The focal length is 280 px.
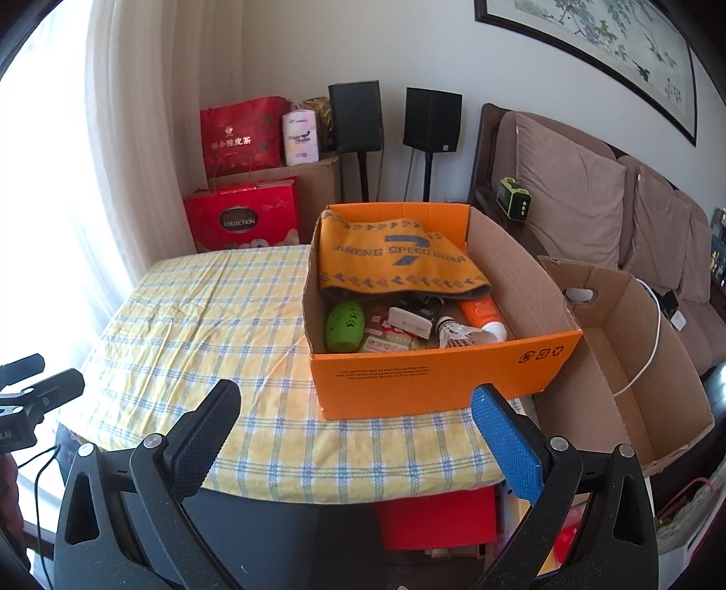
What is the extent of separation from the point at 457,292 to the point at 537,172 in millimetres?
704

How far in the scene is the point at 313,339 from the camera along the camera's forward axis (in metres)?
0.245

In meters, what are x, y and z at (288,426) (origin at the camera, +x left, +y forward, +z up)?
(0.062, 0.235, -0.116)

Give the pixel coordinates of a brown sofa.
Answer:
(590,204)

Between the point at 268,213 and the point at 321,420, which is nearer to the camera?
the point at 321,420

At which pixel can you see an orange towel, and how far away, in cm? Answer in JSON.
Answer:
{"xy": [399, 259], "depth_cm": 32.9}

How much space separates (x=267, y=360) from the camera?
30.0cm

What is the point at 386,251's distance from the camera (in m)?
0.337

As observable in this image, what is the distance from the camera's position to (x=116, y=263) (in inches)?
16.11

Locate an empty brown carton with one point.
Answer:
(635, 363)

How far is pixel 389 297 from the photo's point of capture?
0.360 m

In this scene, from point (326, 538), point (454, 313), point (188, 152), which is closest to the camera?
point (326, 538)

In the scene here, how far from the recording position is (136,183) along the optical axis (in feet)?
1.365

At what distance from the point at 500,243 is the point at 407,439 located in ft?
0.959

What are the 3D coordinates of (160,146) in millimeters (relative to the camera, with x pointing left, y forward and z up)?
(432, 435, 344)

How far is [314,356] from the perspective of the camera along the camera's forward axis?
18.3 centimetres

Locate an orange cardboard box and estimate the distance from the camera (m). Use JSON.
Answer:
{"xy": [436, 381], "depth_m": 0.206}

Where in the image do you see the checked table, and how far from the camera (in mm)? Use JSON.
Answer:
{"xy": [191, 327], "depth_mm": 339}

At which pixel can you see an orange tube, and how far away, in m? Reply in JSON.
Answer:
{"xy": [483, 313], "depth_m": 0.305}

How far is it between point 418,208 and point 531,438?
1.316 feet

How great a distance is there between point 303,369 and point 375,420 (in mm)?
97

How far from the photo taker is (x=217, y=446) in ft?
0.254

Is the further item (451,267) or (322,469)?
(451,267)
